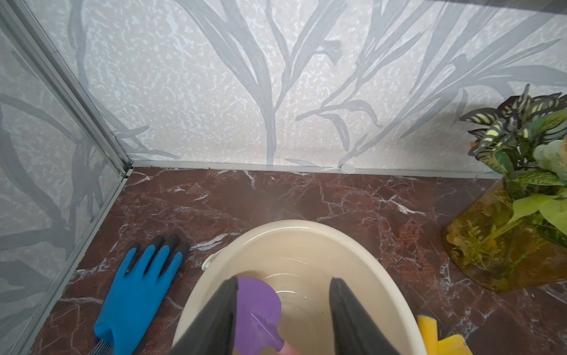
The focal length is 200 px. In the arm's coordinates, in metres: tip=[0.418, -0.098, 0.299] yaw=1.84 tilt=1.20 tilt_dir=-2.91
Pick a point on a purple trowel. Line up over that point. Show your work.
Purple trowel: at (257, 307)
Where the gripper would land: (267, 337)
Error right in the picture ≈ -0.013 m
Error up in the picture ≈ 0.027 m
Picture right, in the arm's axes = (cos(yaw), sin(yaw)) = (cos(1.84), sin(1.84)) = (-0.266, 0.964)
Picture up, in the arm's axes = (-sin(yaw), cos(yaw)) = (-0.964, -0.266)
Move = error right × picture right + error up × picture up = -0.013 × (-0.266, 0.964) + 0.027 × (-0.964, -0.266) = (-0.023, -0.020) m
New position = tip + move = (0.418, -0.098) + (-0.023, -0.020) = (0.395, -0.118) m
Distance to move = √((-0.023)² + (-0.020)²) = 0.030 m
Already lined up (within 0.02 m)? 0.030 ≥ 0.02, so no
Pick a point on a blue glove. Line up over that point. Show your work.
Blue glove: at (137, 292)
Where the gripper would land: (267, 337)
Error right in the picture ≈ -0.203 m
Error up in the picture ≈ 0.056 m
Picture right, in the arm's axes = (cos(yaw), sin(yaw)) = (cos(1.84), sin(1.84)) = (-0.266, 0.964)
Picture up, in the arm's axes = (-sin(yaw), cos(yaw)) = (-0.964, -0.266)
Move = error right × picture right + error up × picture up = -0.203 × (-0.266, 0.964) + 0.056 × (-0.964, -0.266) = (0.000, -0.211) m
New position = tip + move = (0.418, -0.098) + (0.000, -0.211) = (0.418, -0.309) m
Distance to move = √(0.000² + (-0.211)²) = 0.211 m
Already lined up (within 0.02 m)? 0.211 ≥ 0.02, so no
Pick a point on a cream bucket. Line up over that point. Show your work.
Cream bucket: at (305, 225)
Where the gripper would land: (267, 337)
Error right in the picture ≈ 0.038 m
Error up in the picture ≈ 0.091 m
Picture right, in the arm's axes = (cos(yaw), sin(yaw)) = (cos(1.84), sin(1.84)) = (-0.266, 0.964)
Picture up, in the arm's axes = (-sin(yaw), cos(yaw)) = (-0.964, -0.266)
Move = error right × picture right + error up × picture up = 0.038 × (-0.266, 0.964) + 0.091 × (-0.964, -0.266) = (-0.098, 0.012) m
New position = tip + move = (0.418, -0.098) + (-0.098, 0.012) = (0.320, -0.086) m
Distance to move = √((-0.098)² + 0.012²) = 0.099 m
Already lined up (within 0.02 m)? 0.099 ≥ 0.02, so no
